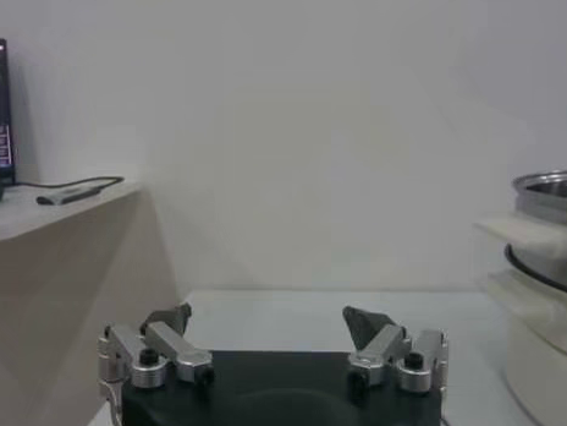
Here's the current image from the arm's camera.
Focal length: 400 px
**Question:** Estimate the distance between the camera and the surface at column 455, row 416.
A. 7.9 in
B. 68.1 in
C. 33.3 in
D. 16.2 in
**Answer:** D

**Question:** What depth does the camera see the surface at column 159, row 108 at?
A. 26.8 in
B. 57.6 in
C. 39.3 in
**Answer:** A

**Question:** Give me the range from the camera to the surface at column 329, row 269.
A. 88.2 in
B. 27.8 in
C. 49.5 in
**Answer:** B

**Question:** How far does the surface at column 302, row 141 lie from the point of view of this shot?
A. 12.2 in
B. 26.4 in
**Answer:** B

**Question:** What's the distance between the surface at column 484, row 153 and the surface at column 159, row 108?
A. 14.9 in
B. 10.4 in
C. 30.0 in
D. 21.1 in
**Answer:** D

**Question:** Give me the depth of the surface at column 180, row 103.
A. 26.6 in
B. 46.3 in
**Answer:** A

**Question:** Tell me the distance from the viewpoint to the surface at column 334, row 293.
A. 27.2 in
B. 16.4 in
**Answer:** A

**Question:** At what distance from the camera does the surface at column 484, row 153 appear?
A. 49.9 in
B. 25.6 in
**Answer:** B

